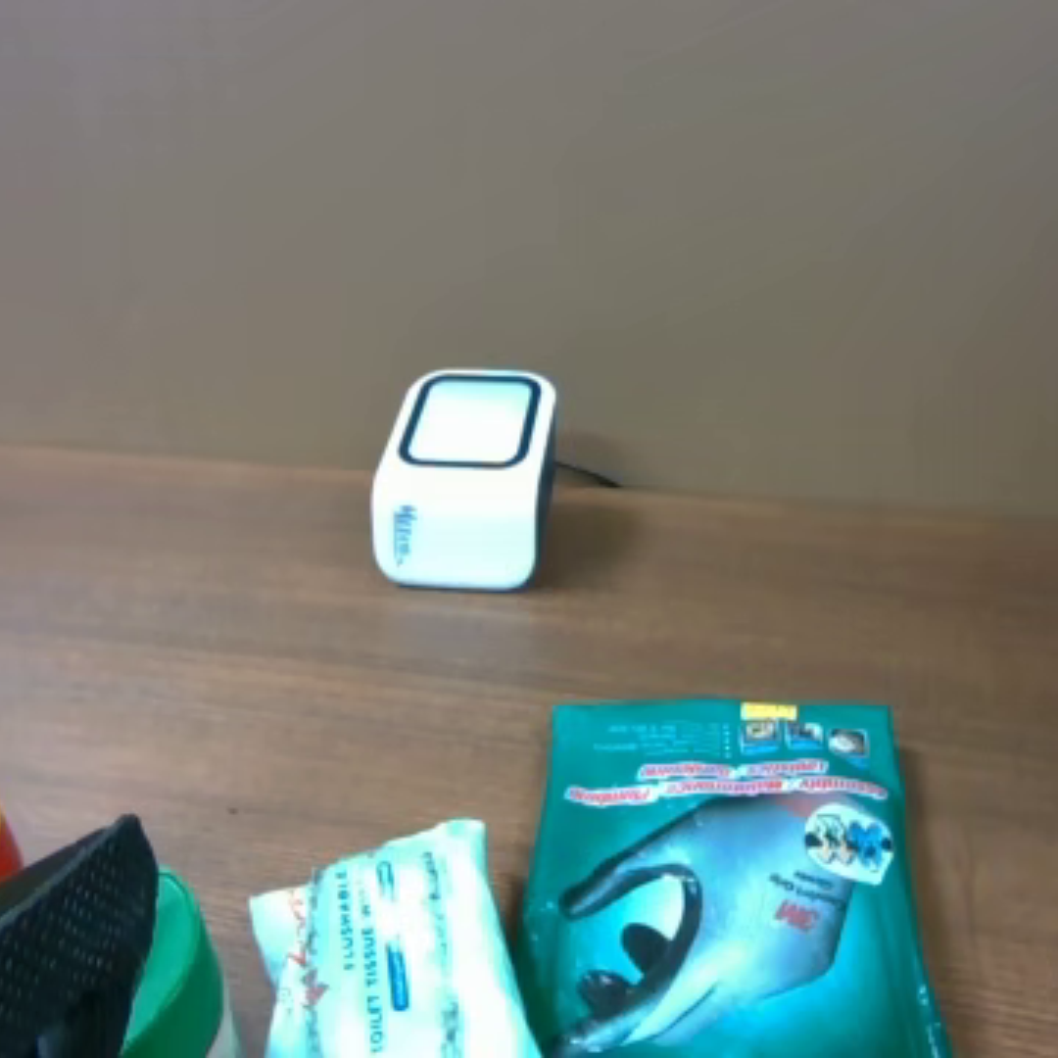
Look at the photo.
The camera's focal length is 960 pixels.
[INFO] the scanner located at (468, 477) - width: 3.7in
